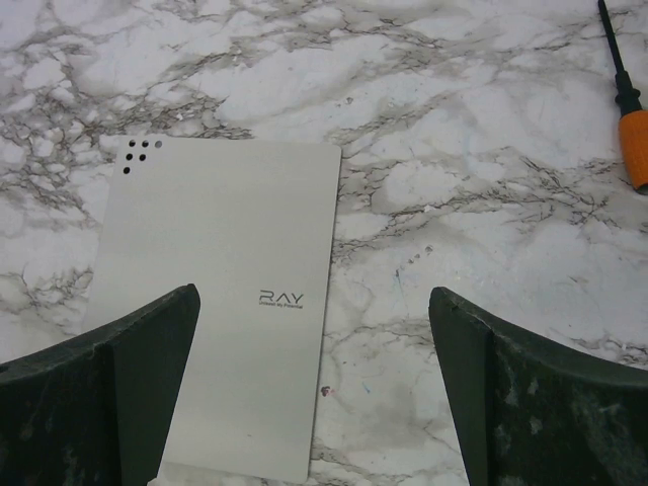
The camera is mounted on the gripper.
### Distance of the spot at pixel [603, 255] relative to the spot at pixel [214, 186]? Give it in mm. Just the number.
359

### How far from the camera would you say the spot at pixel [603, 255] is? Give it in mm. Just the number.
325

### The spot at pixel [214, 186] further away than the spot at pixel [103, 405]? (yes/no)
yes

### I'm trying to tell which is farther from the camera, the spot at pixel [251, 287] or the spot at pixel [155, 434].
spot at pixel [251, 287]

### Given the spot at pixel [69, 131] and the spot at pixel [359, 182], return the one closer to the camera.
spot at pixel [359, 182]

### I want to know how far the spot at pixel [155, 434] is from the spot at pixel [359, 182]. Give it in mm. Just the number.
297

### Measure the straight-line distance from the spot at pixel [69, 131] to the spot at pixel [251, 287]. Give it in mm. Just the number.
295

